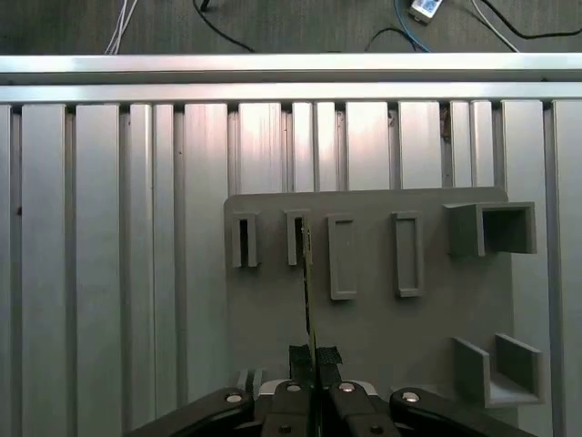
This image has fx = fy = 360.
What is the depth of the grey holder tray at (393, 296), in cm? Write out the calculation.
True size ~ 20.5 cm
Opposite edges: (228, 305), (511, 296)
Apparent size = sqrt((511 - 228)**2 + (305 - 296)**2) = 283 px
Distance = focal length * true size / apparent size = 360 * 20.5 / 283 = 26.1 cm
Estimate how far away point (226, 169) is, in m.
0.265
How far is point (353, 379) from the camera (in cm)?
25.5
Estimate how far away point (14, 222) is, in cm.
26.2
